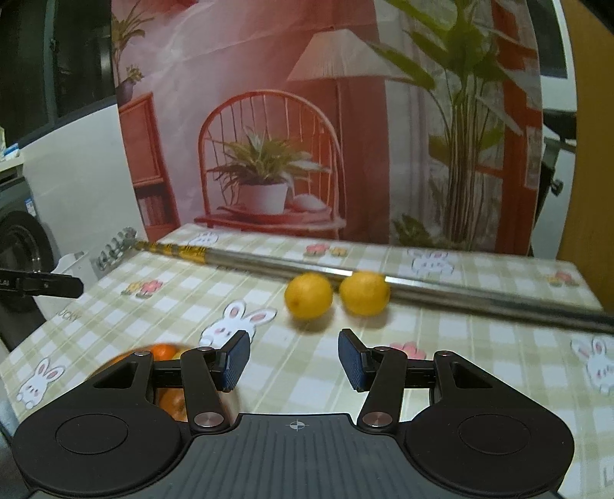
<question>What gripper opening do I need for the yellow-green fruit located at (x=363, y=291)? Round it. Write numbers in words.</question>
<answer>six centimetres</answer>
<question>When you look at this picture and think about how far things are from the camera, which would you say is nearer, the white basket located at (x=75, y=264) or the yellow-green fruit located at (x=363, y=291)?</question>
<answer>the yellow-green fruit</answer>
